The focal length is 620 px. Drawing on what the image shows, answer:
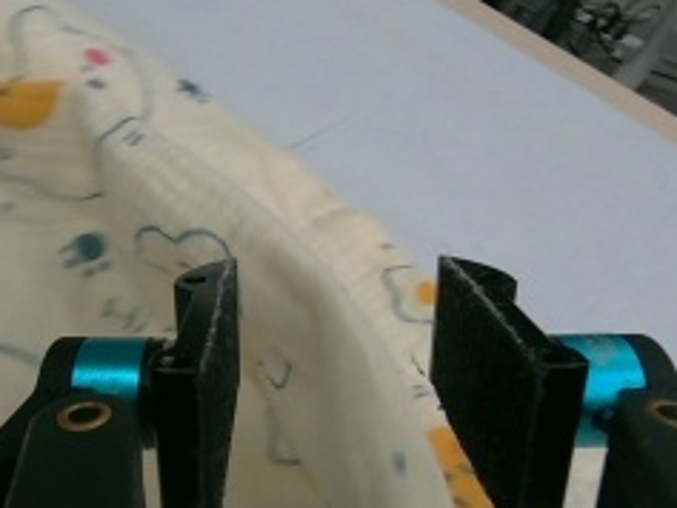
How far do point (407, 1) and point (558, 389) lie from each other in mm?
358

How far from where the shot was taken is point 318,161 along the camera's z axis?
0.880 feet

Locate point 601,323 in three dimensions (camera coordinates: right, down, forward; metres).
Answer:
(0.099, 0.027, 0.247)

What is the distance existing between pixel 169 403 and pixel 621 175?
0.971ft

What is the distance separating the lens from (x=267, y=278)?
0.454 ft

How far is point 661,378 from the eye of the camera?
0.078m

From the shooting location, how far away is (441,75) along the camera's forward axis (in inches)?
13.40

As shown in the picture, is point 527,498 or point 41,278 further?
point 41,278

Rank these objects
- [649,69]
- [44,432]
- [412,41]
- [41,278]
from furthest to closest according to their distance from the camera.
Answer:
[649,69]
[412,41]
[41,278]
[44,432]

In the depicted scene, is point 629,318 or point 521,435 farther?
point 629,318

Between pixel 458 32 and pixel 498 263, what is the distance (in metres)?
0.181

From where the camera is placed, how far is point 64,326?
180 millimetres

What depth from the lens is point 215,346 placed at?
7.8 cm

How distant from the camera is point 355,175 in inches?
10.60

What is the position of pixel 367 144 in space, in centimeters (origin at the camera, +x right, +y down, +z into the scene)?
(1.2, -4.9, 28.5)

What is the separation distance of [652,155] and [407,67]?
0.133 m

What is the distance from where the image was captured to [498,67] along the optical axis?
360 millimetres

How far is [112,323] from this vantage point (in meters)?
0.179

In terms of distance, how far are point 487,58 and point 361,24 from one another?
73 millimetres

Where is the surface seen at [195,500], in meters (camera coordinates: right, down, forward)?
(-0.017, 0.030, 0.072)

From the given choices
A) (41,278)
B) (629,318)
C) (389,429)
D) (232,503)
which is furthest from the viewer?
(629,318)

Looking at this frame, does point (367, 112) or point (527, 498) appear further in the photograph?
point (367, 112)

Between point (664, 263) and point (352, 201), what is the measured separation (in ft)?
0.450
